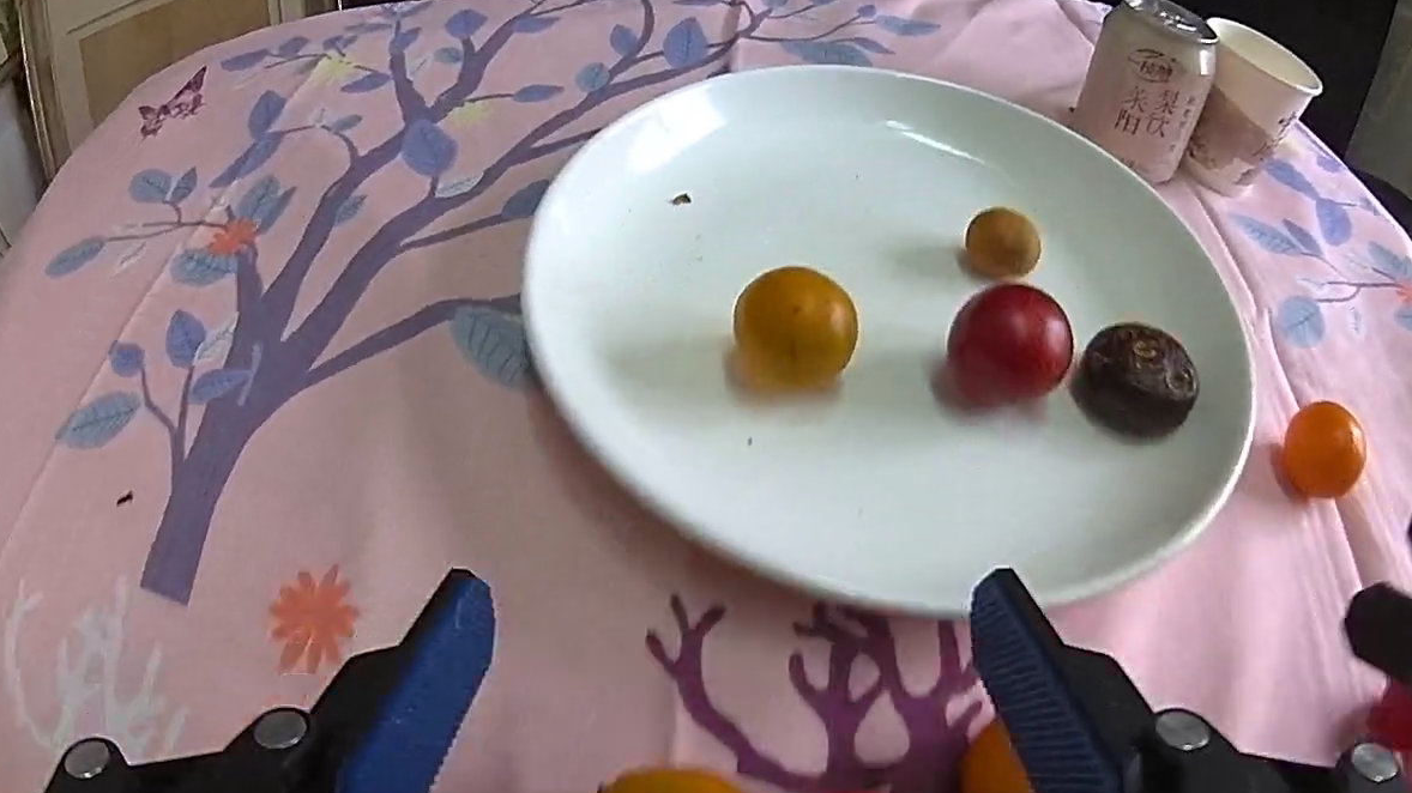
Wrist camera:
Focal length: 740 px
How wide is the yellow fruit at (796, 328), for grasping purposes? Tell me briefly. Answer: The yellow fruit at (796, 328) is approximately 3.8 cm in width.
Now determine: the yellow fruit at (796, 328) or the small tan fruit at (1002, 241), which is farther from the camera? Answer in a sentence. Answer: As for the yellow fruit at (796, 328) and the small tan fruit at (1002, 241), the farther away is the small tan fruit.
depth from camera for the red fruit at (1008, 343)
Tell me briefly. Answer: The red fruit at (1008, 343) sits 20.6 cm from the camera.
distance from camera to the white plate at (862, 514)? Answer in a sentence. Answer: Looking through the camera, the white plate at (862, 514) is about 20.6 cm away.
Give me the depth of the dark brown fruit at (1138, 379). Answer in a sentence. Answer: The depth of the dark brown fruit at (1138, 379) is 21.3 cm.
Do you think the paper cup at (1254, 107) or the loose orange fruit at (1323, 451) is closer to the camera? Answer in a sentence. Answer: Of the paper cup at (1254, 107) and the loose orange fruit at (1323, 451), the shallower in depth is the loose orange fruit.
